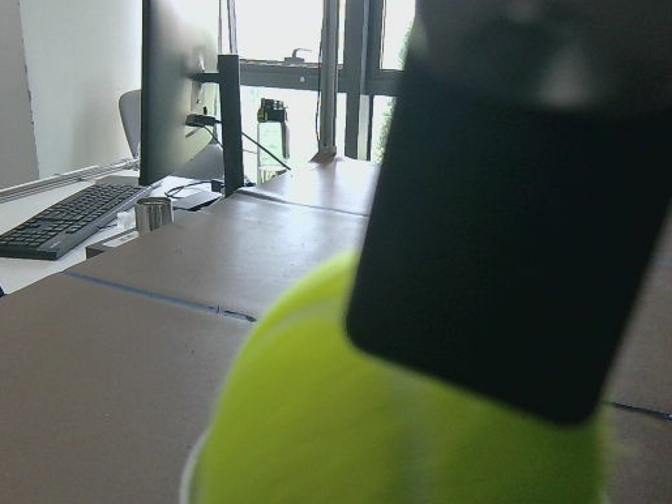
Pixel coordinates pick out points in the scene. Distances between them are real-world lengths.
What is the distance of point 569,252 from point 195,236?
82.1 centimetres

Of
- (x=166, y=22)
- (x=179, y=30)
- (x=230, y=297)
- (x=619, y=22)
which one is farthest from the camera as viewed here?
(x=179, y=30)

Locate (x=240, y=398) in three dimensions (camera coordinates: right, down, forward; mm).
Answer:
(-19, 29, 122)

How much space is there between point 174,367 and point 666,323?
0.513 m

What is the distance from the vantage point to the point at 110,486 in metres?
0.397

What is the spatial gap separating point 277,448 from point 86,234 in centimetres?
109.9

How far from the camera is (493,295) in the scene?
8.2cm

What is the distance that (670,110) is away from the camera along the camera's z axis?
0.070 meters

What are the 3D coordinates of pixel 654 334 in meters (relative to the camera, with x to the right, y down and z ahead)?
(0.328, 0.085, 0.629)

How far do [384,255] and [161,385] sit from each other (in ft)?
1.510

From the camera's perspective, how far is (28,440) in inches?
17.15

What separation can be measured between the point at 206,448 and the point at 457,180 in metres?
0.081

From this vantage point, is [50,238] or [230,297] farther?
[50,238]

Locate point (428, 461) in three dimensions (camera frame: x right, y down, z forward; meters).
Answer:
(0.016, 0.035, 0.104)

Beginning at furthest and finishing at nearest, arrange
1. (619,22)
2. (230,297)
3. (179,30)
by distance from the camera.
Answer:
(179,30) → (230,297) → (619,22)

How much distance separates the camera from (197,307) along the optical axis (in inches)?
25.55

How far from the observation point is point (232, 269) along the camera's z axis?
75.5cm

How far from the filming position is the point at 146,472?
0.412 m

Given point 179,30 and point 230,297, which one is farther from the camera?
point 179,30

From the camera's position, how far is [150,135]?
949 millimetres

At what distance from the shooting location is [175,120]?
106.5 centimetres

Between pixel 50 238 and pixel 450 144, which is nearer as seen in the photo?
pixel 450 144

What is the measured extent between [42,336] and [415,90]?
0.588m
